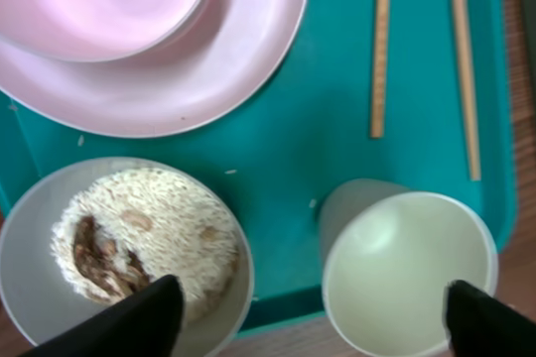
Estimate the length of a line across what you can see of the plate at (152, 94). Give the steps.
Actual size ≈ 13.8 cm
Opposite edges: (18, 101), (287, 48)
Apparent size = sqrt((287 - 18)^2 + (101 - 48)^2) = 274 px
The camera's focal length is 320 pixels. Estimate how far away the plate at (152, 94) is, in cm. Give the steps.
Depth = focal length * actual size / apparent size = 320 * 13.8 / 274 = 16.1 cm
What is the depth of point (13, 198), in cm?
17.8
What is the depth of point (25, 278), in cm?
16.1
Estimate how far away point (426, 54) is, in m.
0.202
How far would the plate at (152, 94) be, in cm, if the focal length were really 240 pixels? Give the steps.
Depth = focal length * actual size / apparent size = 240 * 13.8 / 274 = 12.1 cm
